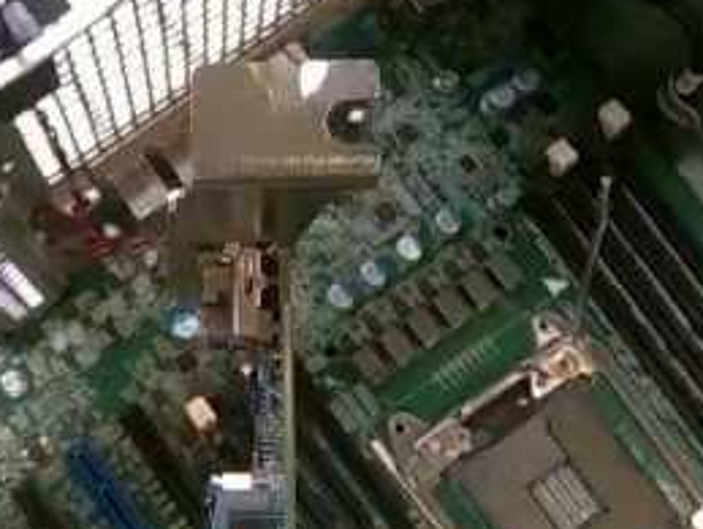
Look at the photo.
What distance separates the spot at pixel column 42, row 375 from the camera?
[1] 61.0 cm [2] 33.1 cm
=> [2] 33.1 cm
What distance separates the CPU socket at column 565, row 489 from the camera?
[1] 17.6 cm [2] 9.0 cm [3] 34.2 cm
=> [3] 34.2 cm
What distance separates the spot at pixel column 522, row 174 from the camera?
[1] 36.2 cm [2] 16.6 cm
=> [1] 36.2 cm
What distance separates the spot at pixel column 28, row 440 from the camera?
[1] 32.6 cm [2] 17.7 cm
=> [1] 32.6 cm
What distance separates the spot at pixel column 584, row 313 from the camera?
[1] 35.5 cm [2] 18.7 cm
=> [1] 35.5 cm
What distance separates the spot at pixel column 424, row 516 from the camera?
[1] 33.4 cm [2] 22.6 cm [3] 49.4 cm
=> [1] 33.4 cm
